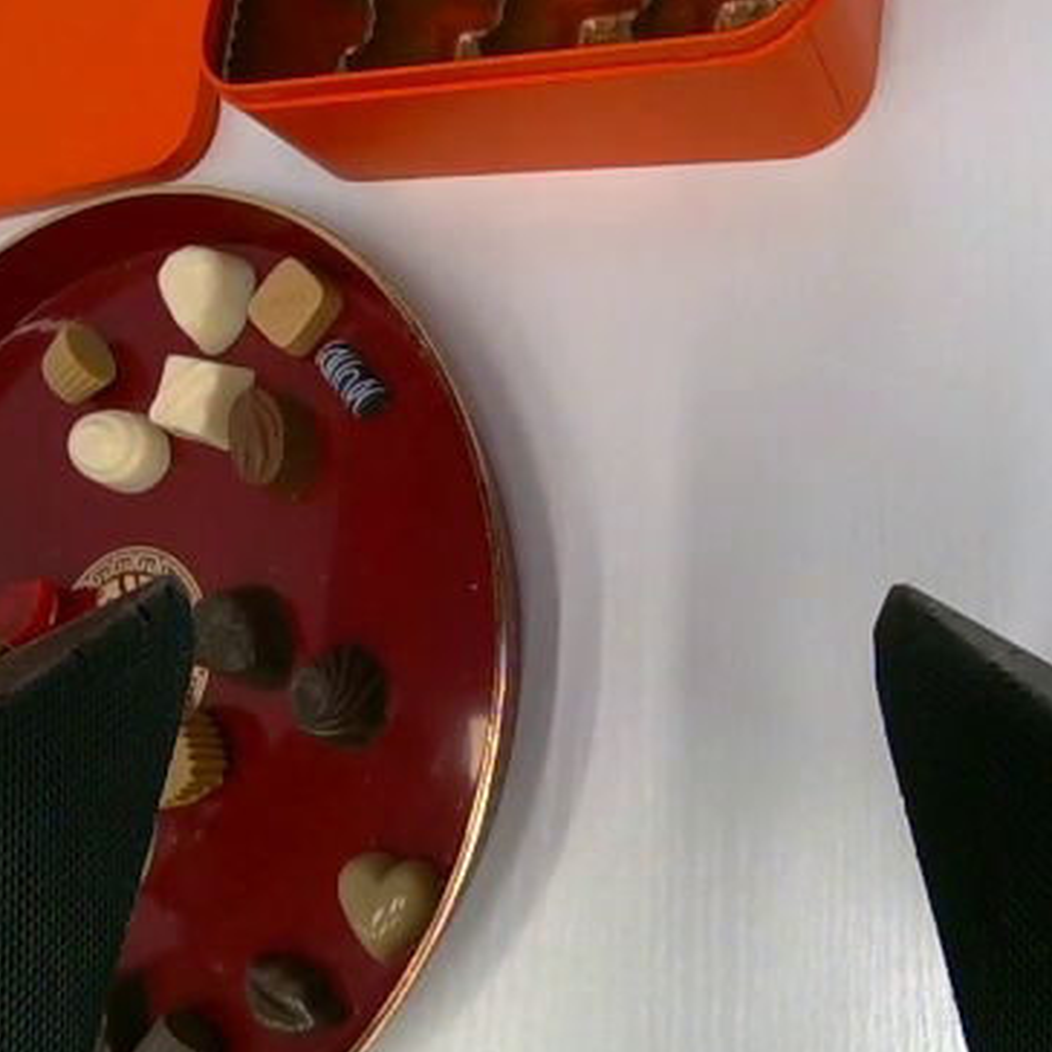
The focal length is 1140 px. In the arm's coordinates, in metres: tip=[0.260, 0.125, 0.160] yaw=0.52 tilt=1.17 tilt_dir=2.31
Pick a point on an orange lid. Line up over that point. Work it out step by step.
Orange lid: pixel (41, 76)
Spot straight below the gripper: (809, 683)
Offset right in the image: about -0.290 m
Offset up in the image: about 0.241 m
Image right, in the arm's axes = (cos(yaw), sin(yaw)) = (cos(0.52), sin(0.52)) = (0.868, 0.497)
Image up, in the arm's axes = (-sin(yaw), cos(yaw)) = (-0.497, 0.868)
Move = offset right * image right + offset up * image up = -0.290 * (0.868, 0.497) + 0.241 * (-0.497, 0.868) = (-0.371, 0.065) m
Goal = tip + move = (0.260, 0.125) + (-0.371, 0.065) = (-0.111, 0.190) m
Length of the move = sqrt((-0.371)^2 + 0.065^2) = 0.377 m
Lined up before the move (within 0.02 m)? 0.377 >= 0.02, so no
